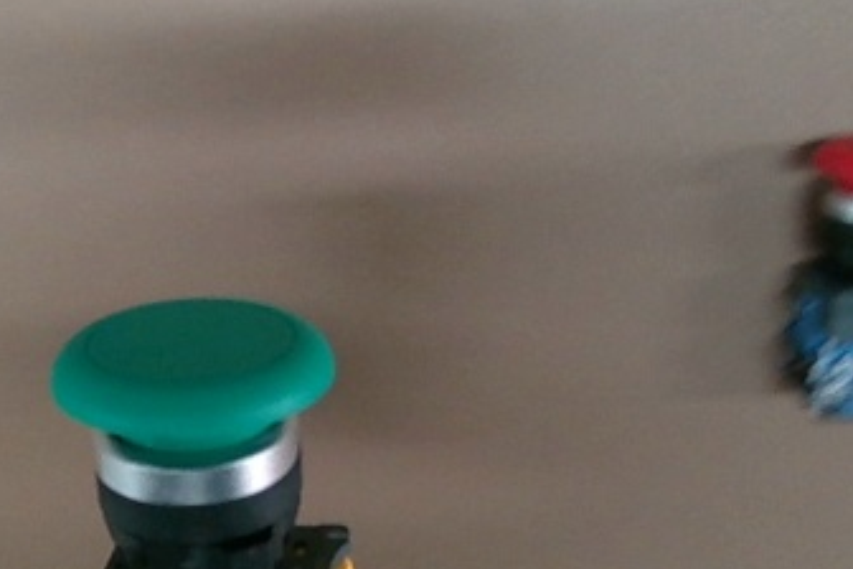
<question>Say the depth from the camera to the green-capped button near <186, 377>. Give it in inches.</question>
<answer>I'd estimate 5.2 in.</answer>
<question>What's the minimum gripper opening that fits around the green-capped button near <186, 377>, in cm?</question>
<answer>3.8 cm, roughly.</answer>
